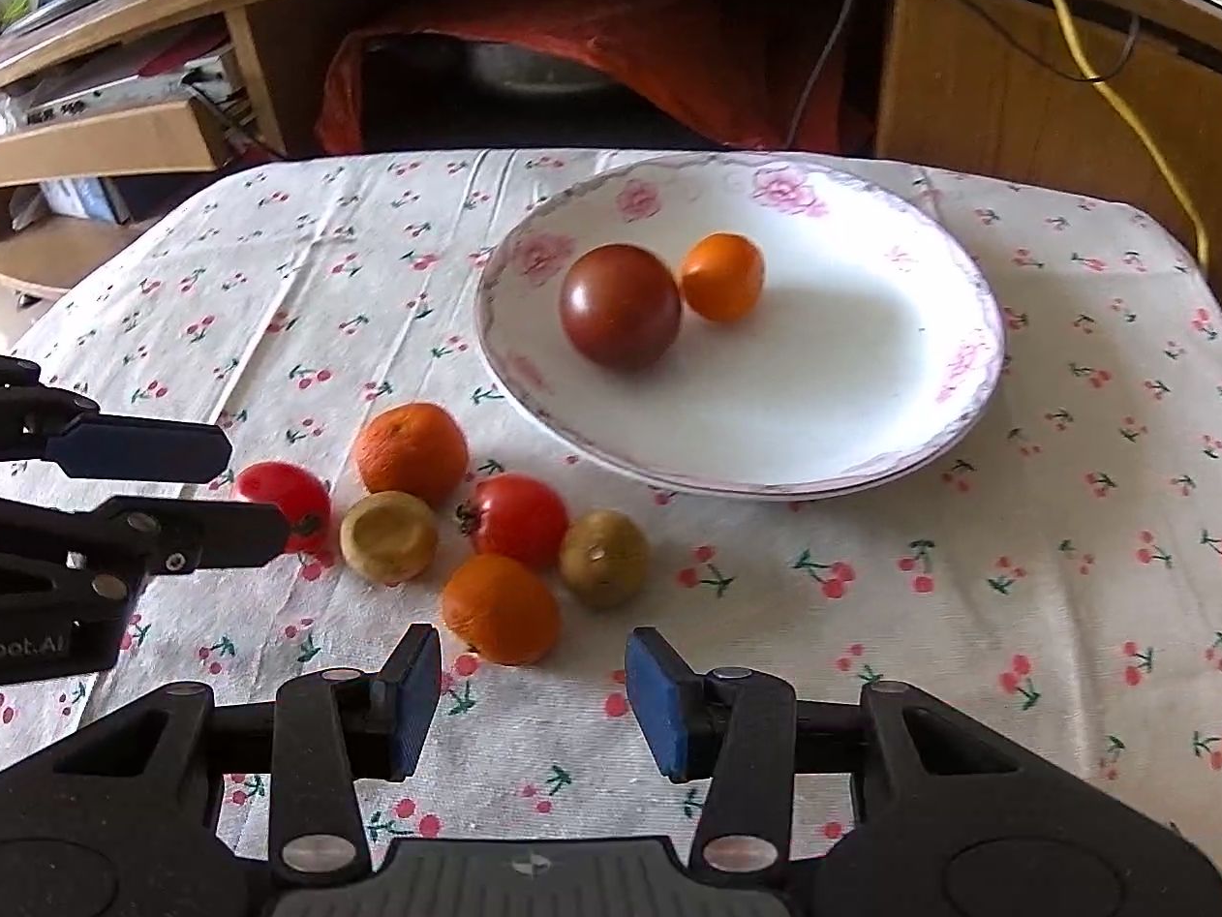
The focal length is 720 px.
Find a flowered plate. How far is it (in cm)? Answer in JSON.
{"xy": [959, 404], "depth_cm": 19.1}
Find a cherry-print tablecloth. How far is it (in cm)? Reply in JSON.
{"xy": [1014, 608], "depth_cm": 17.5}
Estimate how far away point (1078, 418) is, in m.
0.210
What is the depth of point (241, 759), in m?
0.082
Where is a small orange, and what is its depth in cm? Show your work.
Pixel: (720, 278)
Edge pixels: (685, 256), (759, 298)
Apparent size = √((759 - 685)² + (298 - 256)²) = 85 px
Physical size ≈ 3.1 cm
Distance from the camera = focal length × physical size / apparent size = 720 × 3.1 / 85 = 26.3 cm
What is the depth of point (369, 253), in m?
0.323
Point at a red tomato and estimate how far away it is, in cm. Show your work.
Pixel: (520, 519)
Edge pixels: (474, 504), (564, 534)
Apparent size = √((564 - 474)² + (534 - 504)²) = 95 px
Physical size ≈ 2.6 cm
Distance from the camera = focal length × physical size / apparent size = 720 × 2.6 / 95 = 19.7 cm
